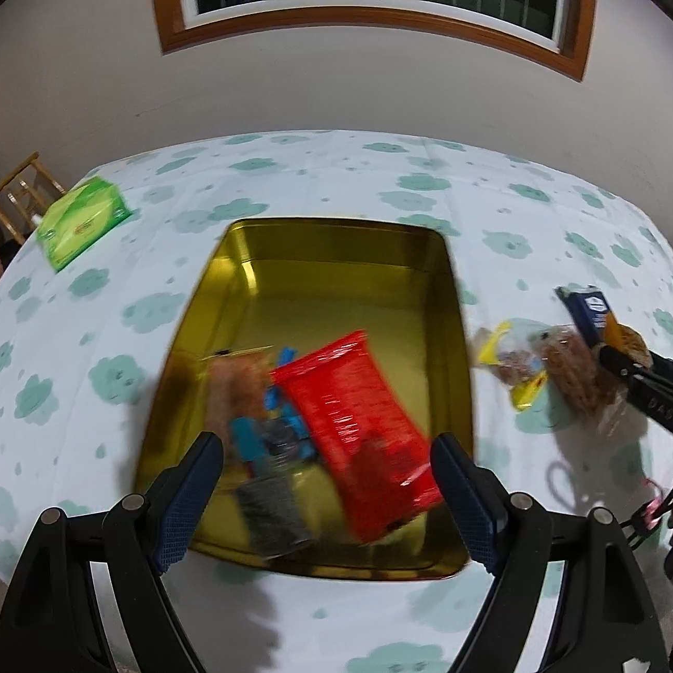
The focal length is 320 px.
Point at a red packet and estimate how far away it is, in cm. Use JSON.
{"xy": [372, 449], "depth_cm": 15.5}
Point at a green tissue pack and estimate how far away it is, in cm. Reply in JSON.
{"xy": [88, 211], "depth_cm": 29.3}
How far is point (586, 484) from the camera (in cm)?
16.5
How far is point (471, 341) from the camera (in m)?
0.232
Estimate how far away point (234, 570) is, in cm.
15.4
